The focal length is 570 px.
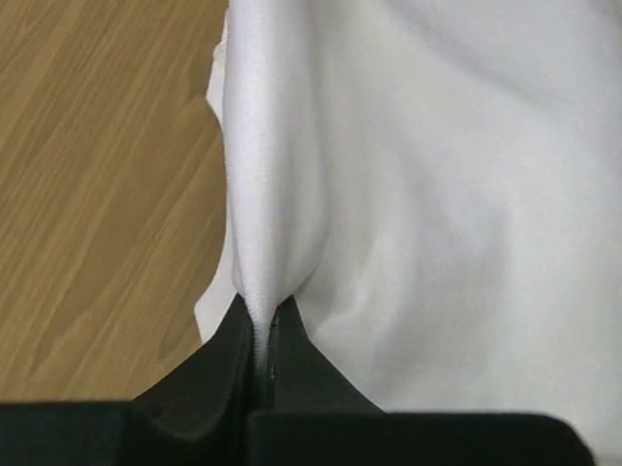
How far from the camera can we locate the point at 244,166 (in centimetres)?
13.1

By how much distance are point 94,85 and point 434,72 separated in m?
0.267

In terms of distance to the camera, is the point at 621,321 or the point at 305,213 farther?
the point at 621,321

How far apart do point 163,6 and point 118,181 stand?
0.127m

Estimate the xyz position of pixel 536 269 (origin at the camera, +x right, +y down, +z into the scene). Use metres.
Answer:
(0.070, 0.011, 0.176)

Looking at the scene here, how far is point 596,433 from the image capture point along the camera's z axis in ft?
0.550

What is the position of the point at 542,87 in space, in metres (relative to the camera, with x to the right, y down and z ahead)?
(0.077, -0.049, 0.191)

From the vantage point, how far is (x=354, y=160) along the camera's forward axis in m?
0.168

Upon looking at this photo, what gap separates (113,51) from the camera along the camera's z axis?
37.9cm

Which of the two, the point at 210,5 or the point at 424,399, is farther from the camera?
the point at 210,5

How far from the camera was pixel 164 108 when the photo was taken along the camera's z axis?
35.0cm

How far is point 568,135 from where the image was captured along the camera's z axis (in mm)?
183

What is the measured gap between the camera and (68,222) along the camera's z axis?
1.140 ft

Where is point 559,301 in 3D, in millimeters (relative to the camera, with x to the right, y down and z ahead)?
(76, 21, 174)

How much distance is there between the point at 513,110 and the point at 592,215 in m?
0.042

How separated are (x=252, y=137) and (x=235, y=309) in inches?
1.58

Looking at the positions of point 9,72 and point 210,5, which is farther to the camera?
point 9,72

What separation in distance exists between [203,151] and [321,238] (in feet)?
0.673

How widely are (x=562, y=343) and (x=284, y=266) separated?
0.095m

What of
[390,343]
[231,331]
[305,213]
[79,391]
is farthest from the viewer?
[79,391]

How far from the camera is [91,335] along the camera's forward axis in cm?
31.8

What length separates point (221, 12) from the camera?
359 mm

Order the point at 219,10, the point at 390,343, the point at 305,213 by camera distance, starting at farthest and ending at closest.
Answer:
the point at 219,10 > the point at 390,343 > the point at 305,213
